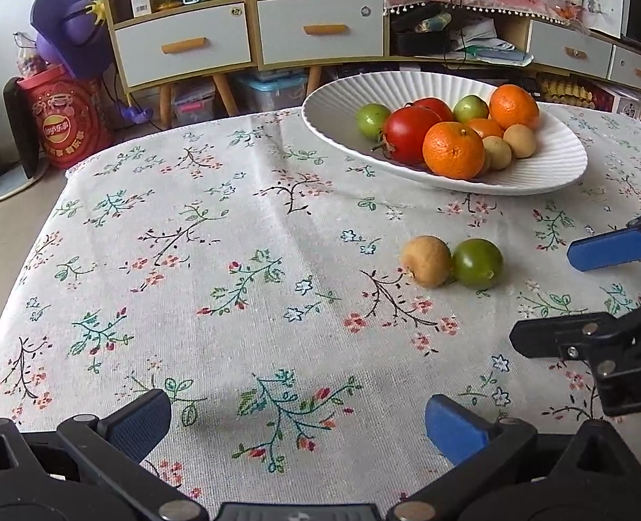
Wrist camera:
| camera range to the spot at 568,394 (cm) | 14.5 |
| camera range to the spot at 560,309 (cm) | 18.0 |
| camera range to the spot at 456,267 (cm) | 18.7 |
